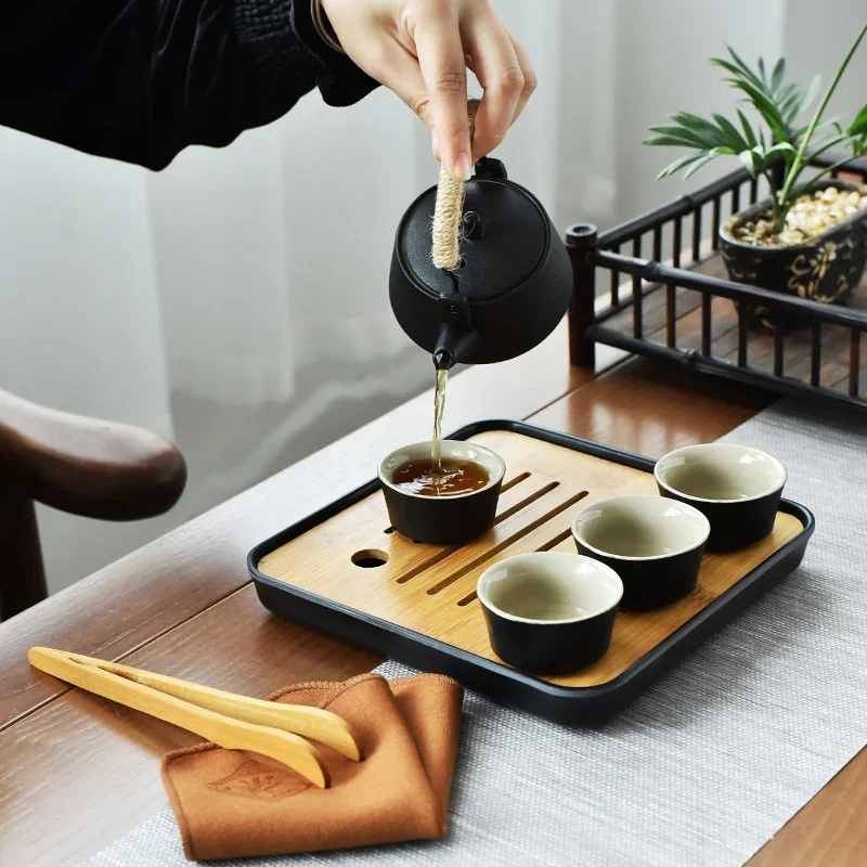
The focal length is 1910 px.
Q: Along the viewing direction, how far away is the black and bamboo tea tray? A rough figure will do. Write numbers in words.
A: Ninety-nine centimetres
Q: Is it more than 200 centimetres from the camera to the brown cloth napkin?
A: No
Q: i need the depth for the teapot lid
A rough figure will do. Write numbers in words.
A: Ninety-seven centimetres
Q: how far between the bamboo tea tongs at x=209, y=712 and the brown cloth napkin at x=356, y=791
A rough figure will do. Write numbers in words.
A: Nine centimetres
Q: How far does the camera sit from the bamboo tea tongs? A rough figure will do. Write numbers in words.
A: Eighty-nine centimetres
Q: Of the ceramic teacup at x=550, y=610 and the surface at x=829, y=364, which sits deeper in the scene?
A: The surface at x=829, y=364
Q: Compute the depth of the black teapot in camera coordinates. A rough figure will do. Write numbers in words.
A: Ninety-seven centimetres
